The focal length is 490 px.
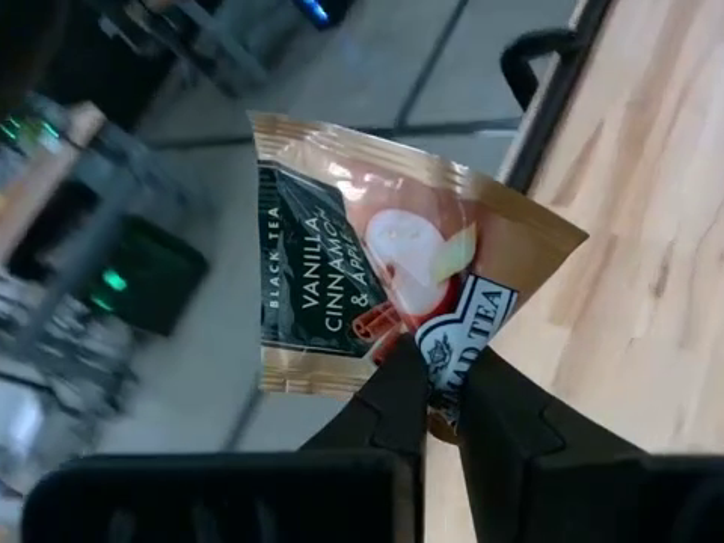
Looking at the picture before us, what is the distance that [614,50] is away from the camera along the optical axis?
0.506m

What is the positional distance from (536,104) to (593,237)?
0.189m

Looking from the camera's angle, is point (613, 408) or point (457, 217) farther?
point (613, 408)

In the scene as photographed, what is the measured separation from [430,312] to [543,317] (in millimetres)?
344

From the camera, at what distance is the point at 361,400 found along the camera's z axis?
0.075 m

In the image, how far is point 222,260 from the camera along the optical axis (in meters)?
2.774

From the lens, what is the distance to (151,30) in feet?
12.594

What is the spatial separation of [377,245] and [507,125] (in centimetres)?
188.9

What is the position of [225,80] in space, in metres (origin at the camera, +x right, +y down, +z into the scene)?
(-1.133, -1.596, 4.183)

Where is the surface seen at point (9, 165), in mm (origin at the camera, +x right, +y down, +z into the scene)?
(-1779, -538, 2602)

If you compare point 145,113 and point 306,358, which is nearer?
point 306,358

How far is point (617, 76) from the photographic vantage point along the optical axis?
19.10 inches

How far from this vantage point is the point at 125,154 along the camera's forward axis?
2.849m

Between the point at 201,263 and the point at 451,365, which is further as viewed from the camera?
the point at 201,263

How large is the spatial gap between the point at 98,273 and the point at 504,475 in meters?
2.790

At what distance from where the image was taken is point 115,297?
257.2 centimetres

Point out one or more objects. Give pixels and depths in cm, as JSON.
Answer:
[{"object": "tea sachet", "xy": [374, 272], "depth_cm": 10.3}]

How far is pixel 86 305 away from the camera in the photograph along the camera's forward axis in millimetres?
2529
